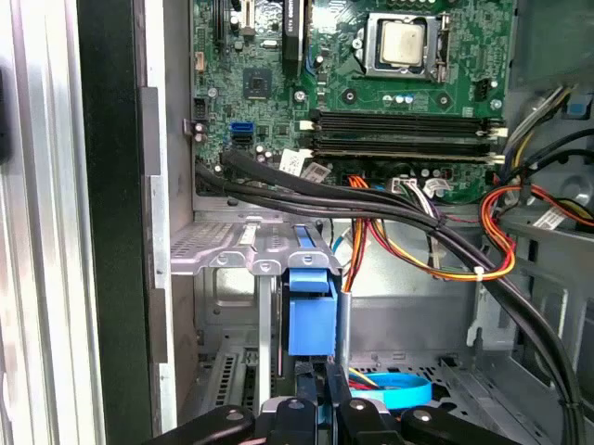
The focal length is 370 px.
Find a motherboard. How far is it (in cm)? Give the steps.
Location: (380, 90)
Edge pixels: (194, 99), (503, 101)
Size in pixels = sqrt((503 - 194)^2 + (101 - 99)^2) = 309 px
Real size: about 24.1 cm
Distance = focal length * real size / size in pixels = 370 * 24.1 / 309 = 28.9 cm
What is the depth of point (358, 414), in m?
0.10
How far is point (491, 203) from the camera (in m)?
0.28
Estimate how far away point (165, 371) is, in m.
0.15
